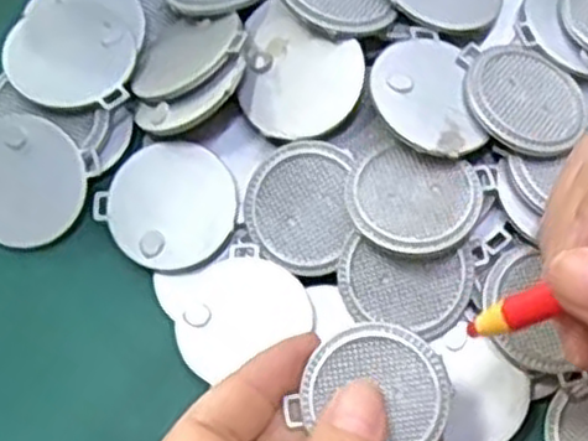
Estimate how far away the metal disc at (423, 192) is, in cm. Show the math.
Opposite edges: (345, 199), (484, 199)
Physical size: about 4.1 cm
Size in pixels = 484 - 345 = 139 px
Focal length: about 880 px
Distance from the camera = focal length * physical size / size in pixels = 880 * 4.1 / 139 = 26.0 cm
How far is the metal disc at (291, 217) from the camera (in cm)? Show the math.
Opposite edges: (299, 142), (299, 277)
Physical size: about 4.2 cm
Size in pixels = 277 - 142 = 135 px
Distance from the camera = focal length * physical size / size in pixels = 880 * 4.2 / 135 = 27.4 cm
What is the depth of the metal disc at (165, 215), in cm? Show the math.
Opposite edges: (92, 206), (238, 206)
Physical size: about 4.6 cm
Size in pixels = 238 - 92 = 146 px
Distance from the camera = focal length * physical size / size in pixels = 880 * 4.6 / 146 = 27.7 cm
